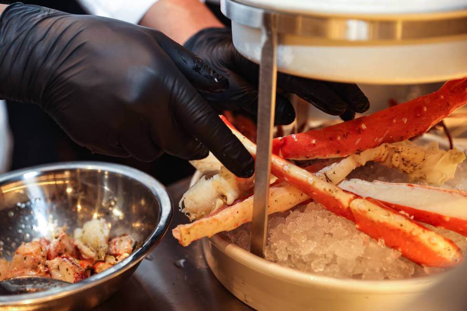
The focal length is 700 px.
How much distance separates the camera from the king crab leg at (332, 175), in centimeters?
Around 54.7 cm.
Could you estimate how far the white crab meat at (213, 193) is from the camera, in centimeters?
Around 53.6 cm.
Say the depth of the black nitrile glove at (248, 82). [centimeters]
Around 63.6 cm.
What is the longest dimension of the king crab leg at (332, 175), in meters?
Around 0.238 m.
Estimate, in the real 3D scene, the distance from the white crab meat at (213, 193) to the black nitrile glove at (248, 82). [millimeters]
Around 141 mm.
